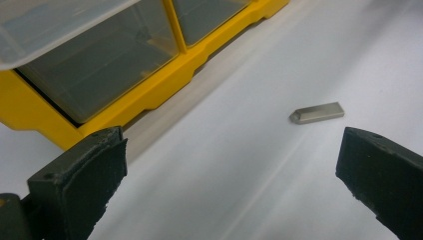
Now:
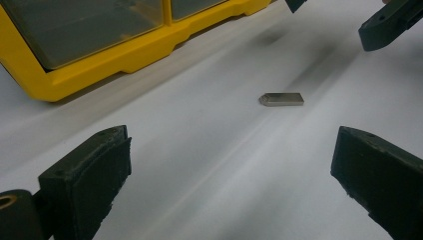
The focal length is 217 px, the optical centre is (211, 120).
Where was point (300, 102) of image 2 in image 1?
[340, 113]
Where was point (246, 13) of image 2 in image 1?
[266, 16]
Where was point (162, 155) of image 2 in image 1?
[191, 196]
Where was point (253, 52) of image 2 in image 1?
[279, 60]
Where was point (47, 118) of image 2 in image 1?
hidden
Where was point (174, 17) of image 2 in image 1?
[188, 43]
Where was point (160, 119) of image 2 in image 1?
[186, 155]
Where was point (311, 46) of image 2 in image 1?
[347, 39]
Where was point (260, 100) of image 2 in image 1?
[291, 118]
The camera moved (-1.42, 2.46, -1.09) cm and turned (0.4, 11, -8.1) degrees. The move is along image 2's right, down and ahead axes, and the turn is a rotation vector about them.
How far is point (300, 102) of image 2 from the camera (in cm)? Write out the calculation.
In image 1: (340, 113)
Lens distortion: small
With the camera's turn undone = (340, 113) rotated by (-0.4, -11, 8.1) degrees = (289, 129)
Disparity in y = 129 - 102 = 27 px
Pixels from centre = 129 - 120 = 9 px
Depth = (focal length * move down - pixels from centre * move ahead) / disparity = (217 * 2.46 - 9 * (-1.09)) / 27 = (533.82 - (-9.81)) / 27 = 543.63 / 27 = 20.1 cm
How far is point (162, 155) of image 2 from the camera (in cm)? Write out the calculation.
In image 1: (191, 196)
Lens distortion: small
With the camera's turn undone = (191, 196) rotated by (-0.4, -11, 8.1) degrees = (136, 194)
Disparity in y = 194 - 155 = 39 px
Pixels from centre = 194 - 120 = 74 px
Depth = (focal length * move down - pixels from centre * move ahead) / disparity = (217 * 2.46 - 74 * (-1.09)) / 39 = (533.82 - (-80.66)) / 39 = 614.48 / 39 = 15.8 cm
